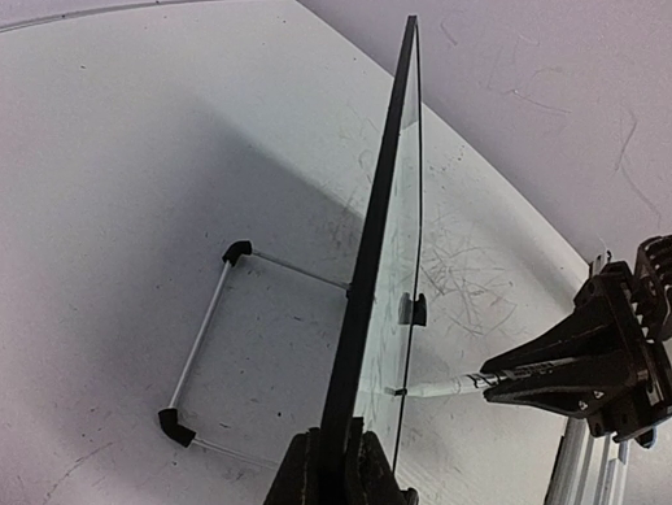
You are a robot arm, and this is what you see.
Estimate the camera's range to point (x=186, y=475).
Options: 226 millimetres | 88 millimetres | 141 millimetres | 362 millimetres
226 millimetres
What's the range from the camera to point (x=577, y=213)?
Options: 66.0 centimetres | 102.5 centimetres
66.0 centimetres
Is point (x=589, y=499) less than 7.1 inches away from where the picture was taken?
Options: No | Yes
No
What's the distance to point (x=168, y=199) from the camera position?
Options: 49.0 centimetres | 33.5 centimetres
33.5 centimetres
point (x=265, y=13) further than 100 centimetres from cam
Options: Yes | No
No
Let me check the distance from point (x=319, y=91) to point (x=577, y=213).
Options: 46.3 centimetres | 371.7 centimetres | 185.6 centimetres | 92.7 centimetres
46.3 centimetres
